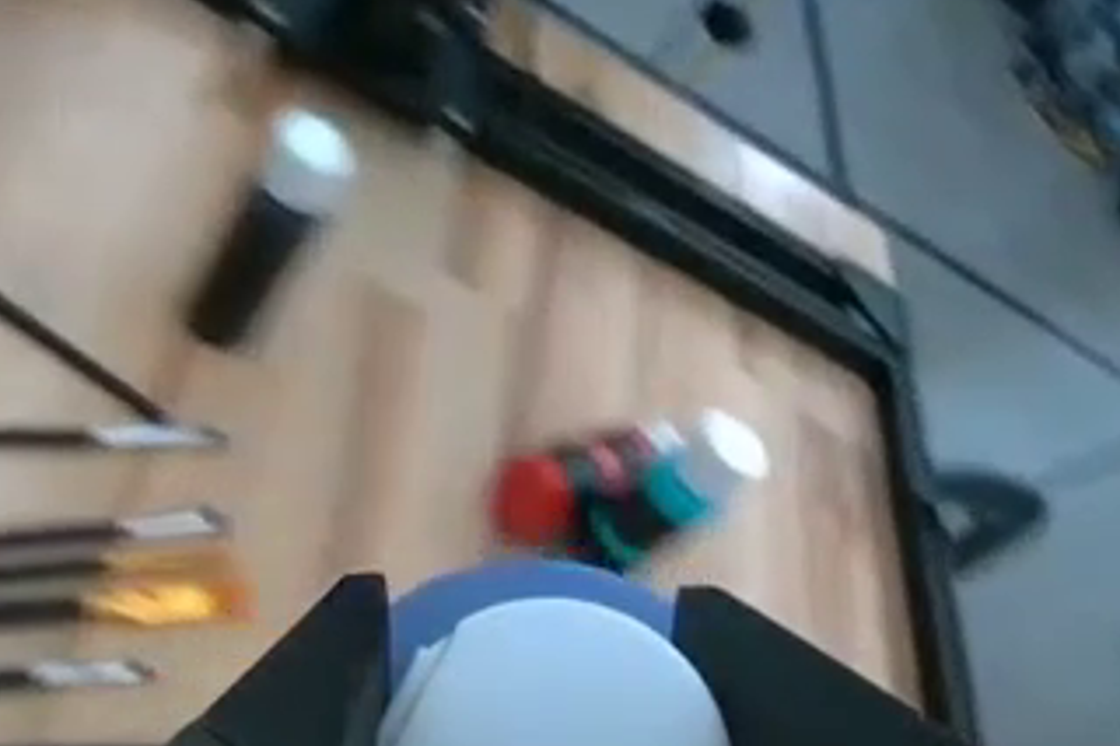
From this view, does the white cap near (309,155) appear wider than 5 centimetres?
no
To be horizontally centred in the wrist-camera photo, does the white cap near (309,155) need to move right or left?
right
